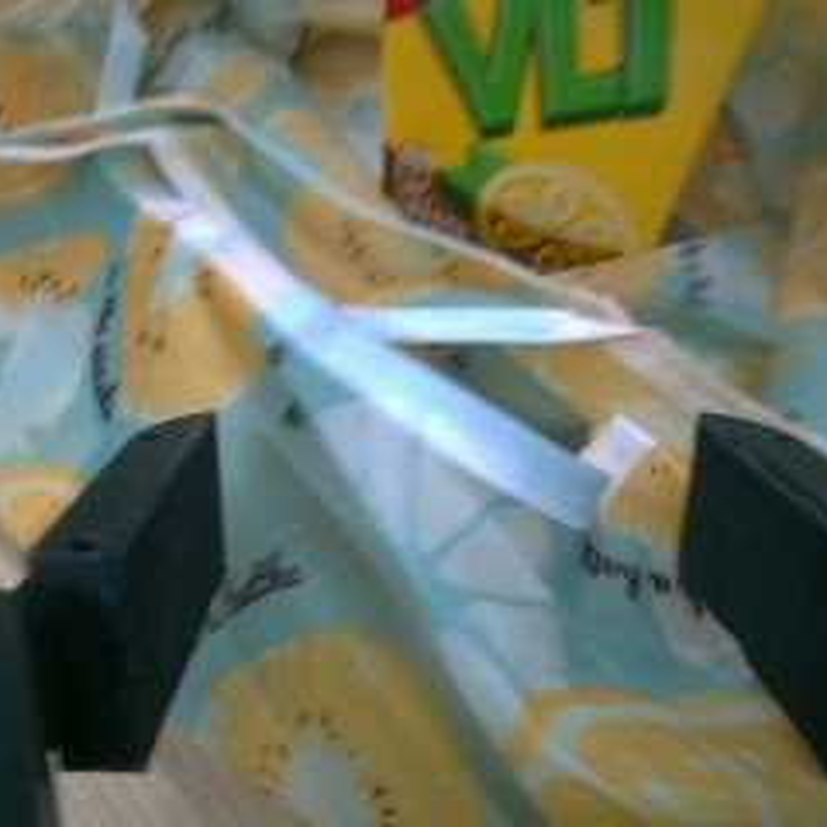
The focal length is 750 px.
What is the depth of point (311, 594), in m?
0.113
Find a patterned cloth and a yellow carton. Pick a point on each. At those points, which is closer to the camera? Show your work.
Patterned cloth: pixel (98, 263), depth ~ 15.9 cm
Yellow carton: pixel (553, 94), depth ~ 13.5 cm
Compare the depths: 13.5 < 15.9
Closer to the camera: yellow carton
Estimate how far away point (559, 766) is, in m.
0.106
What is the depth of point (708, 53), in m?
0.117
